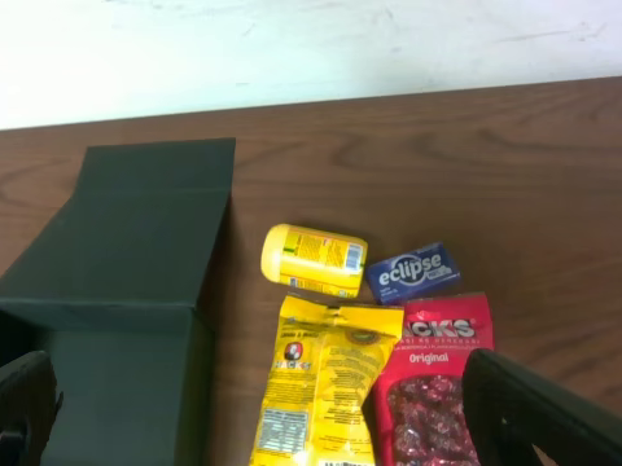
Operator: If you were moving the red bag at pixel column 447, row 324 instead, would you move it right or left, as the camera sees it, to put it dead centre? Format: JSON
Robot: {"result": "left"}
Operator: If the arm reached for the image centre instead of the red bag at pixel column 447, row 324, which way would it need to shift to reach the red bag at pixel column 447, row 324, right or left? Format: JSON
Robot: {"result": "right"}
